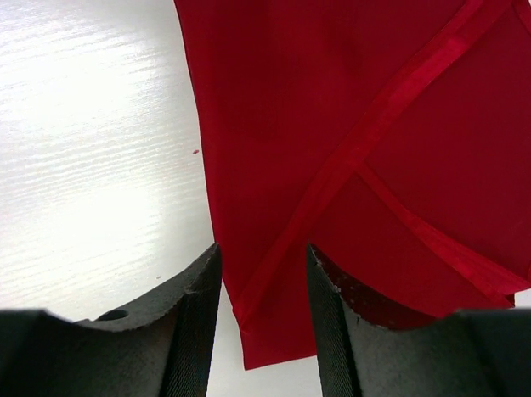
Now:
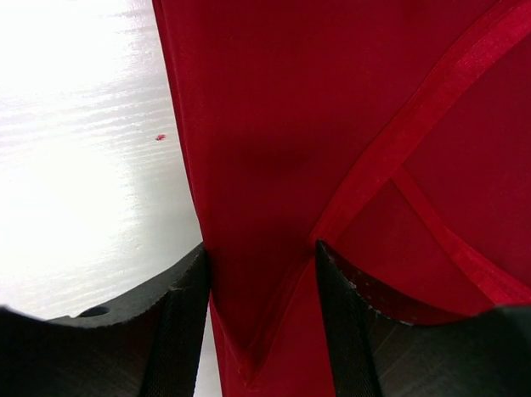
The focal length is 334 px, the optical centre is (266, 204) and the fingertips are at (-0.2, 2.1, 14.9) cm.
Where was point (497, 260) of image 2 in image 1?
[451, 233]
